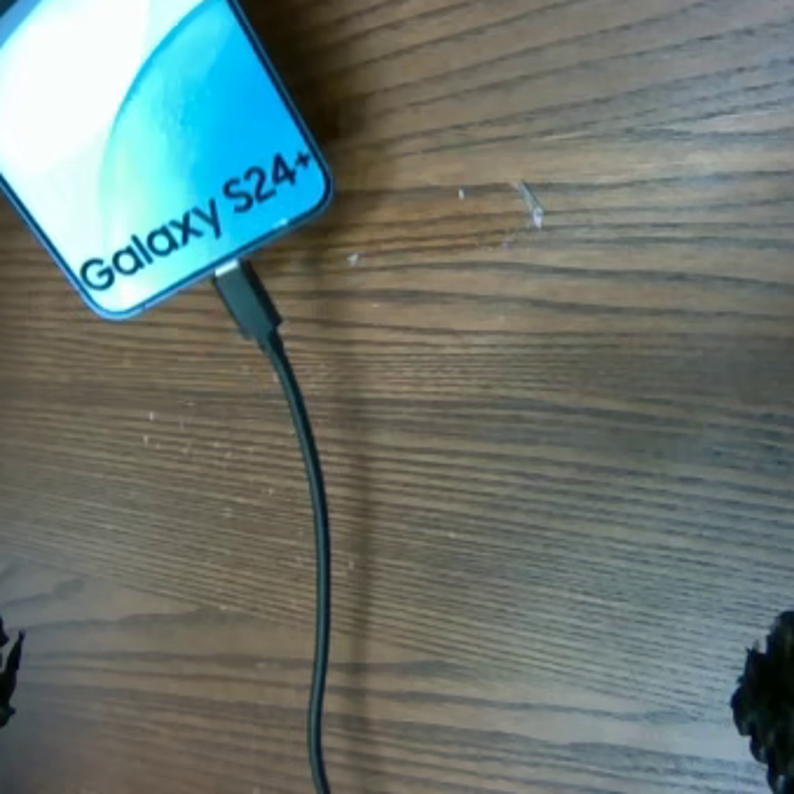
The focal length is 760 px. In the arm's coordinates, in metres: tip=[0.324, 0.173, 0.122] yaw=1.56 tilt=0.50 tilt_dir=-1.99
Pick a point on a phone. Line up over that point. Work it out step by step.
Phone: at (113, 94)
Spot straight below the gripper: (613, 395)
Gap right in the picture ≈ -0.113 m
Gap up in the picture ≈ 0.079 m
Picture right, in the arm's axes = (cos(yaw), sin(yaw)) = (cos(1.56), sin(1.56)) = (0.011, 1.000)
Picture up, in the arm's axes = (-sin(yaw), cos(yaw)) = (-1.000, 0.011)
Move = gap right · picture right + gap up · picture up = -0.113 · (0.011, 1.000) + 0.079 · (-1.000, 0.011) = (-0.080, -0.112) m
New position = tip + move = (0.324, 0.173) + (-0.080, -0.112) = (0.244, 0.061) m
Length of the move = √((-0.080)² + (-0.112)²) = 0.138 m
Already lined up (within 0.02 m)? 0.138 ≥ 0.02, so no
